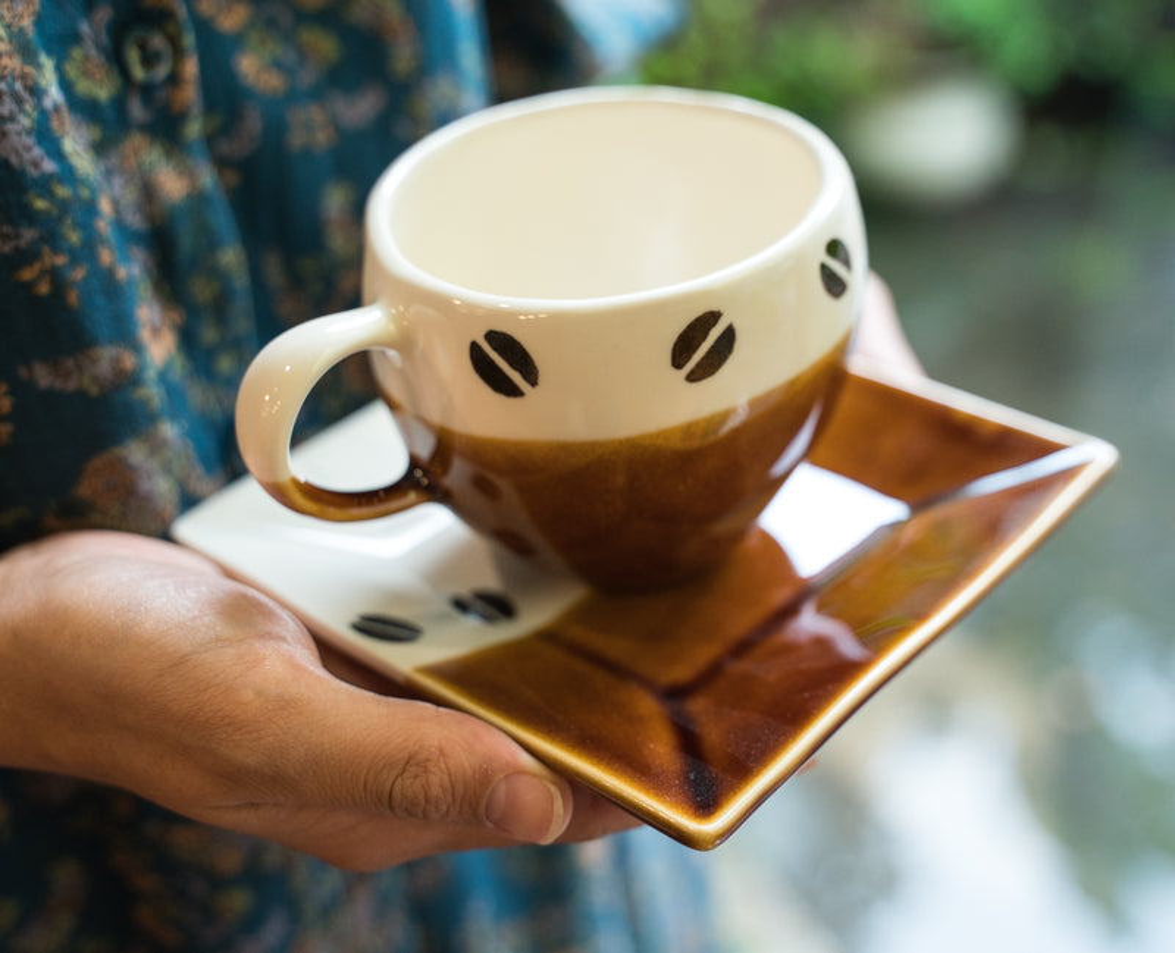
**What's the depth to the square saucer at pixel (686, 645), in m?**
I'd estimate 0.328 m.

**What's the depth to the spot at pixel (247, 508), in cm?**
It's about 36.4 cm away.

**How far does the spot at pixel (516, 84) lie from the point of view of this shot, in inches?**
It's roughly 18.2 in from the lens.

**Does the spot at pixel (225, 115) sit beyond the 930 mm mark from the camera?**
no

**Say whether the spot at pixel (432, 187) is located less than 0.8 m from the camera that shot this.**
yes

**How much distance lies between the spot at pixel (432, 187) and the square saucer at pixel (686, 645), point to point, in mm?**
I'd say 107 mm.

